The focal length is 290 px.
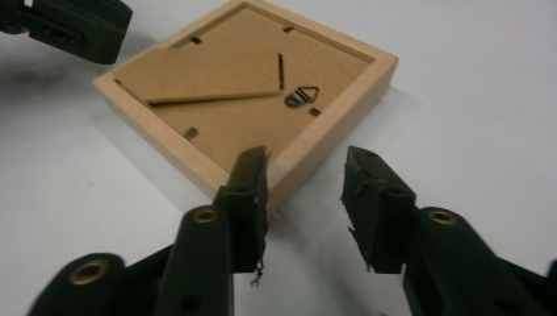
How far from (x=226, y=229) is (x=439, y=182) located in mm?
123

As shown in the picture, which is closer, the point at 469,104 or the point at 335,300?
the point at 335,300

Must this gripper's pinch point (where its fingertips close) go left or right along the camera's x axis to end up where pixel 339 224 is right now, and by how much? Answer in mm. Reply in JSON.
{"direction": "right", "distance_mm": 20}

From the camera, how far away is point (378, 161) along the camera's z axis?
3.55 inches

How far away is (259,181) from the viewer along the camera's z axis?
0.080 meters

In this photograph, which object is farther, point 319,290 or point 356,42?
point 356,42

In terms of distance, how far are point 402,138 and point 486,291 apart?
121 mm

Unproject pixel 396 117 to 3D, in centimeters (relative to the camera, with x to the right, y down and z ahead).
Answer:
(7.0, -2.4, 16.9)

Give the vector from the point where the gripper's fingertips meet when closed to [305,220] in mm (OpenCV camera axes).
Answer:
(4, 23, 24)

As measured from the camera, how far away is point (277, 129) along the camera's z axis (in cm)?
13.4

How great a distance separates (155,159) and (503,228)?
0.177 meters

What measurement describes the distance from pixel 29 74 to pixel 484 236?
11.93 inches

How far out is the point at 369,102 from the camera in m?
0.156

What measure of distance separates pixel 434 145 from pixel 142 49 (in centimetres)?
21.6

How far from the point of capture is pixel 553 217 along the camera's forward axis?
13.1cm

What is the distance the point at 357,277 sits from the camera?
0.121m

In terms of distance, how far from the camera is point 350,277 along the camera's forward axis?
0.398 feet

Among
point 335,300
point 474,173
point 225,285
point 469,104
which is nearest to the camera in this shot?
point 225,285

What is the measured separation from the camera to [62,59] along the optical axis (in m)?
0.217

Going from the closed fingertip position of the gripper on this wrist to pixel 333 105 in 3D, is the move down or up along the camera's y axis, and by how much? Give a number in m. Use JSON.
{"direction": "up", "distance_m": 0.031}

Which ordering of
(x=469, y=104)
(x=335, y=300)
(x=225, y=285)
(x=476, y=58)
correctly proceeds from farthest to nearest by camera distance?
1. (x=476, y=58)
2. (x=469, y=104)
3. (x=335, y=300)
4. (x=225, y=285)

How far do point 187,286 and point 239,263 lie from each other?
29mm

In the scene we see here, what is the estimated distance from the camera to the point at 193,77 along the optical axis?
0.487 ft

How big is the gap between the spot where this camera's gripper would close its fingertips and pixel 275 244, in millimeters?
39

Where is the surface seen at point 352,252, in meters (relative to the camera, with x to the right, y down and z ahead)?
(0.033, 0.042, 0.127)

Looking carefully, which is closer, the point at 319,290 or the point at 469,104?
the point at 319,290

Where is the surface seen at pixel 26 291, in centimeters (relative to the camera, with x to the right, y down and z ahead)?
(-10.9, 5.8, 12.4)
